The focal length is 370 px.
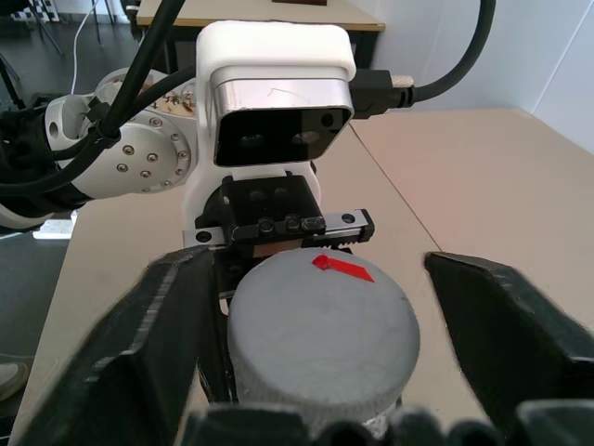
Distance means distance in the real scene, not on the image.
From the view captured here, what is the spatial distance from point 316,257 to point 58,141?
0.162 meters

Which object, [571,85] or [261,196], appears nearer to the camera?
[261,196]

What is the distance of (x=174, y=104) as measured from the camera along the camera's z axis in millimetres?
192

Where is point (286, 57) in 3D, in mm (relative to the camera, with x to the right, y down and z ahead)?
(-2, -44, 97)

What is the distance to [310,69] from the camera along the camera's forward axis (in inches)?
3.99

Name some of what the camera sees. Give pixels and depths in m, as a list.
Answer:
- lid (323, 327): 0.087 m

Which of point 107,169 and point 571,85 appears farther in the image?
point 571,85

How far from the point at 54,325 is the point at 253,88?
310mm

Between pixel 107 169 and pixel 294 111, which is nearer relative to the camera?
pixel 294 111

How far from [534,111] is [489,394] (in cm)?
78.4

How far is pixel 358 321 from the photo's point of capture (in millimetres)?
89

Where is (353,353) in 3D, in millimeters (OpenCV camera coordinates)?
(14, 29, 82)

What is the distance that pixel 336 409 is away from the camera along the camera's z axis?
0.074m

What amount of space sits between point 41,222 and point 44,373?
0.413 ft

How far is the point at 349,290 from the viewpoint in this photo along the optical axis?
3.80 inches

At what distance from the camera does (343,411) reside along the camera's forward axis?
7.5cm

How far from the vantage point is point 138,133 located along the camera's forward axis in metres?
0.186

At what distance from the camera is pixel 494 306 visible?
73mm
